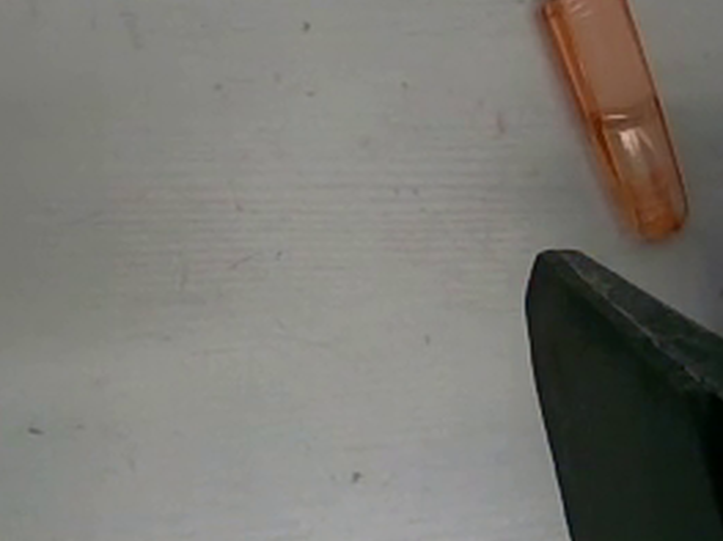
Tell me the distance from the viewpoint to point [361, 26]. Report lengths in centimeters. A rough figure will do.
The camera is 34 centimetres from point [361, 26].
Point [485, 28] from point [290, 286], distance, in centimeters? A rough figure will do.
That's roughly 11 centimetres.
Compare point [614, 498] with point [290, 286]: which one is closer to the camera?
Point [614, 498], I think.
